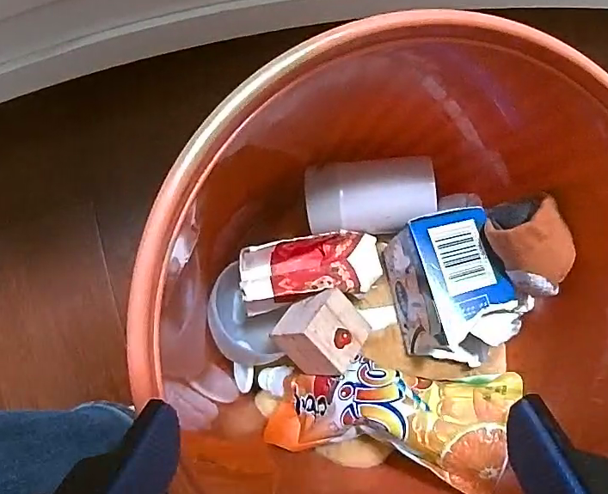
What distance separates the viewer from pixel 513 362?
12.44 inches

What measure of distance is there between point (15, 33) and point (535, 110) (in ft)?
0.99

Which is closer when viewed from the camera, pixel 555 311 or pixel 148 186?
pixel 555 311

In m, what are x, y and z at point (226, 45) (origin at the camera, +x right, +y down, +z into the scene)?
(-0.069, -0.175, 0.433)

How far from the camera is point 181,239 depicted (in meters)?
0.17

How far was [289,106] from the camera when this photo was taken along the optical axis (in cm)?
19.9

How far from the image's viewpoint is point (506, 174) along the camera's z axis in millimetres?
291

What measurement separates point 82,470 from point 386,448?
0.837 ft

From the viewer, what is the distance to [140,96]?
16.67 inches

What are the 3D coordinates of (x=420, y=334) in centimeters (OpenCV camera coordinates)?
(6.7, 5.1, 30.0)

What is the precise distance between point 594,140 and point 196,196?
0.18 metres

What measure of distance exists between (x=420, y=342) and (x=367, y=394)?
0.05 m

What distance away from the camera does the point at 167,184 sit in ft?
0.52

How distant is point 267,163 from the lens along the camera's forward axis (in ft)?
0.88

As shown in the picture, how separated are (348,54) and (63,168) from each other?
1.046 feet

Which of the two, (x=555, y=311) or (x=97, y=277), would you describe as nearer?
(x=555, y=311)

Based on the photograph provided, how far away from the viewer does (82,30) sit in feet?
1.01

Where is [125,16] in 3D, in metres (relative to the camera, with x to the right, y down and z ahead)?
(-0.118, -0.151, 0.310)

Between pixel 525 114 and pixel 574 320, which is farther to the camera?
pixel 574 320

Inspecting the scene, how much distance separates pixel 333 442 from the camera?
1.020 ft

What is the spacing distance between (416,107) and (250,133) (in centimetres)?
10.9

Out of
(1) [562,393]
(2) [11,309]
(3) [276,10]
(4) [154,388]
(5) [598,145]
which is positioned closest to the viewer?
(4) [154,388]

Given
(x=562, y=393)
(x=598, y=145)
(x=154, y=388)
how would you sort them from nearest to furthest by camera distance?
(x=154, y=388)
(x=598, y=145)
(x=562, y=393)
